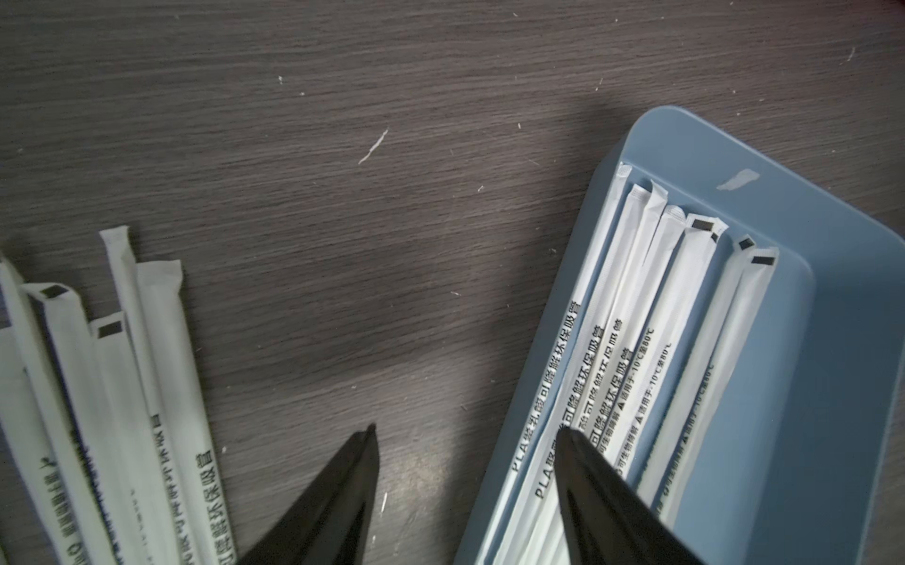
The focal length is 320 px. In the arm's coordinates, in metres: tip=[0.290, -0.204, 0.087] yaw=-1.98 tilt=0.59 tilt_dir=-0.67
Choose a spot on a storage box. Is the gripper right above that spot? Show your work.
Storage box: at (832, 391)
Where the gripper would land: (435, 391)
Offset right in the picture: about 0.228 m
Offset up in the picture: about -0.005 m
Picture right, in the arm's axes = (cos(yaw), sin(yaw)) = (cos(-1.98), sin(-1.98)) = (-0.398, -0.917)
Picture up, in the arm's axes = (-sin(yaw), cos(yaw)) = (0.917, -0.398)
Move = offset right * picture right + offset up * picture up = 0.228 * (-0.398, -0.917) + (-0.005) * (0.917, -0.398) = (-0.095, -0.207) m
Goal = tip + move = (0.290, -0.204) + (-0.095, -0.207) = (0.195, -0.411) m
Length of the move = sqrt((-0.095)^2 + (-0.207)^2) = 0.228 m
Lined up (within 0.02 m)? 0.228 >= 0.02, so no
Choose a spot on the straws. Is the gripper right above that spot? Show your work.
Straws: at (685, 317)
Where the gripper would land: (435, 391)
Offset right in the picture: about 0.146 m
Offset up in the picture: about 0.035 m
Picture right, in the arm's axes = (cos(yaw), sin(yaw)) = (cos(-1.98), sin(-1.98)) = (-0.398, -0.917)
Picture up, in the arm's axes = (-sin(yaw), cos(yaw)) = (0.917, -0.398)
Move = offset right * picture right + offset up * picture up = 0.146 * (-0.398, -0.917) + 0.035 * (0.917, -0.398) = (-0.026, -0.148) m
Goal = tip + move = (0.290, -0.204) + (-0.026, -0.148) = (0.264, -0.352) m
Length of the move = sqrt((-0.026)^2 + (-0.148)^2) = 0.150 m
Lined up (within 0.02 m)? 0.150 >= 0.02, so no
